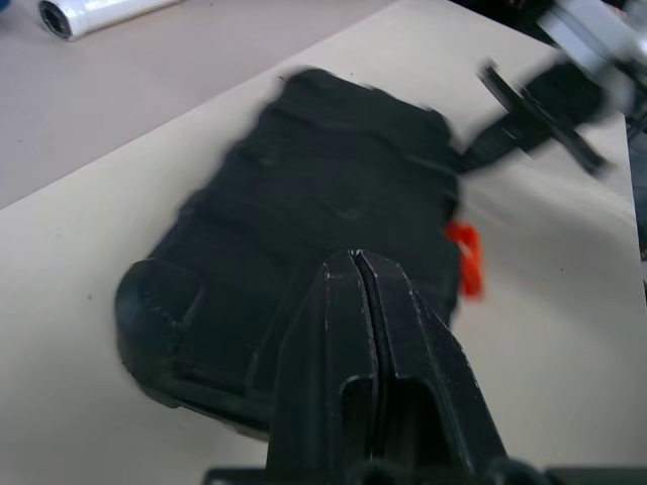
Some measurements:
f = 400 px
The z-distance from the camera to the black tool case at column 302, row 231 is 172 mm.
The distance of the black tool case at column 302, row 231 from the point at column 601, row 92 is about 200 mm.
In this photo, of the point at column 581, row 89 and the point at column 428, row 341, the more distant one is the point at column 581, row 89.
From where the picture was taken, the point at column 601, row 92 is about 231 mm away.
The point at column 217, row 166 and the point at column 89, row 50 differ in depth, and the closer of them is the point at column 217, row 166.
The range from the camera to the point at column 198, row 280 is 150 mm.
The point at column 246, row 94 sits 295 mm from the camera.
